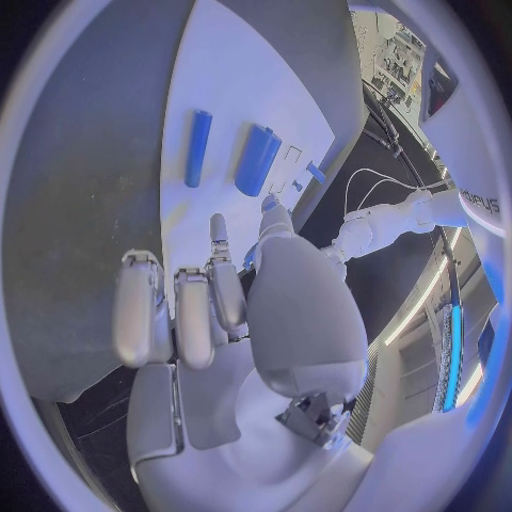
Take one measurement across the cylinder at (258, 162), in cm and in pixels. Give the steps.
Real size ≈ 3.2 cm
Edges: (241, 156), (270, 166)
Size in the image = √((270 − 241)² + (166 − 156)²) = 31 px
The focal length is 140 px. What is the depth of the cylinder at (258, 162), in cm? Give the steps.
Depth = focal length × real size / size in the image = 140 × 3.2 / 31 = 14.5 cm
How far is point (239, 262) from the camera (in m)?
0.40
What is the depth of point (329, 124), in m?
0.23
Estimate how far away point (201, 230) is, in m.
0.19
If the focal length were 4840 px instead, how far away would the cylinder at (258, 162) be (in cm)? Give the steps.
Depth = focal length × real size / size in the image = 4840 × 3.2 / 31 = 499.6 cm
